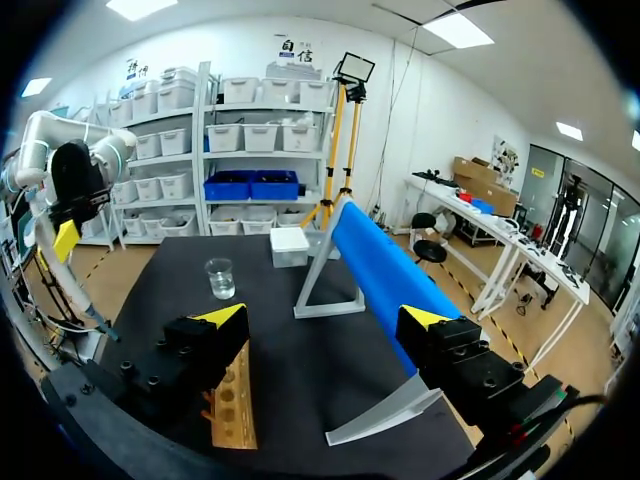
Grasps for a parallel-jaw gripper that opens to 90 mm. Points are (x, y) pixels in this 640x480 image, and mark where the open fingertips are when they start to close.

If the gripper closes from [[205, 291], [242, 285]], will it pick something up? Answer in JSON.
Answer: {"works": false, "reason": "slips"}

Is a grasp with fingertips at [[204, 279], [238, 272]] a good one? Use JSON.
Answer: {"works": true}

